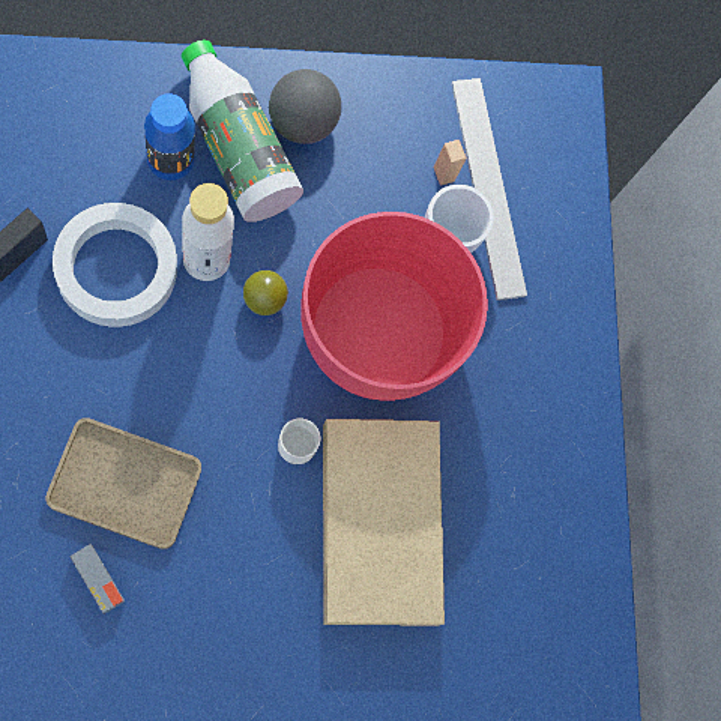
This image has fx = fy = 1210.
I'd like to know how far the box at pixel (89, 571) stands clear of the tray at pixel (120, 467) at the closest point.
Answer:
1.7 cm
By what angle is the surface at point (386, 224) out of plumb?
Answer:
2°
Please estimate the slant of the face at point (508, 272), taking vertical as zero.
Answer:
90°
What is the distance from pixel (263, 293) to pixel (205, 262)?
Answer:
5.7 cm
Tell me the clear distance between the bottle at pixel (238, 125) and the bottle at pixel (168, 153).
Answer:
0.9 cm
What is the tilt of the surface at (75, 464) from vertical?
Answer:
89°
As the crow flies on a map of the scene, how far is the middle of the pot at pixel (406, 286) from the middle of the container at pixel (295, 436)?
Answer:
12.9 cm
